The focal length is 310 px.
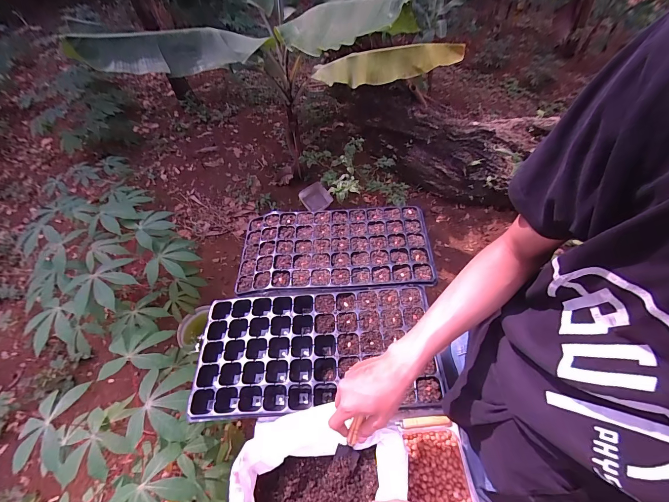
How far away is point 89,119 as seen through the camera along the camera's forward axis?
2019 mm

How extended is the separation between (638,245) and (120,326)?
4.381 feet

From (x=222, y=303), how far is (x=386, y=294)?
414 millimetres

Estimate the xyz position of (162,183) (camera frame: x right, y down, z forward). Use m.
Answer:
(-1.171, -0.461, 2.083)

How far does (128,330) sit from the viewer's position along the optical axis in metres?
1.077

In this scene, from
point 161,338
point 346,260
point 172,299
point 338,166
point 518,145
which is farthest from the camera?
point 518,145

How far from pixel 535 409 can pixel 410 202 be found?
1979 mm

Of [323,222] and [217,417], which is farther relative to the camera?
[323,222]

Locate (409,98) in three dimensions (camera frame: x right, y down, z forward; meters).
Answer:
(0.534, -1.092, 2.196)

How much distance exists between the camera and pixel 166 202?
199.2 cm

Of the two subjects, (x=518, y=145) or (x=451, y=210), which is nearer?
(x=518, y=145)

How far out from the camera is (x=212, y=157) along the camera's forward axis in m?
2.290

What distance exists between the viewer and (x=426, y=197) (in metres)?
2.251

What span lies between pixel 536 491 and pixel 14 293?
7.083 feet

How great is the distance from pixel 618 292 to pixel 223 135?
103.78 inches

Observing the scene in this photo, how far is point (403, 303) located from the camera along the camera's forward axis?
0.732m

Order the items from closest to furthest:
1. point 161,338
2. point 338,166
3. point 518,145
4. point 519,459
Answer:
point 519,459, point 161,338, point 338,166, point 518,145

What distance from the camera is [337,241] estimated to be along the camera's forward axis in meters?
0.860

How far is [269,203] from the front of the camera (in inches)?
77.88

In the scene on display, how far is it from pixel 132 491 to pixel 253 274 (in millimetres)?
533

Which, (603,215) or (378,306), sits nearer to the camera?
(603,215)

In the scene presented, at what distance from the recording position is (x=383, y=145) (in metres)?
2.225

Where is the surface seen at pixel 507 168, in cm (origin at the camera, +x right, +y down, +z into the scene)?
(111.5, -53.1, 197.7)
